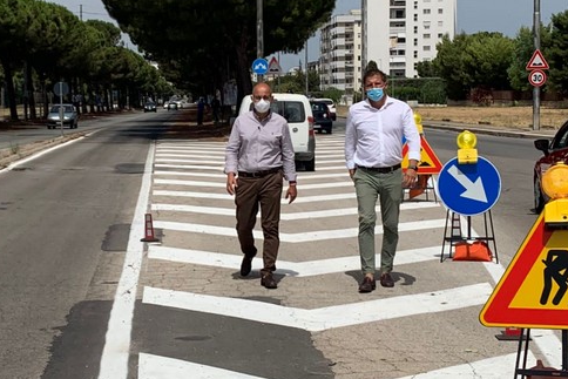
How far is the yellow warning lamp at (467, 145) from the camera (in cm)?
1010.2
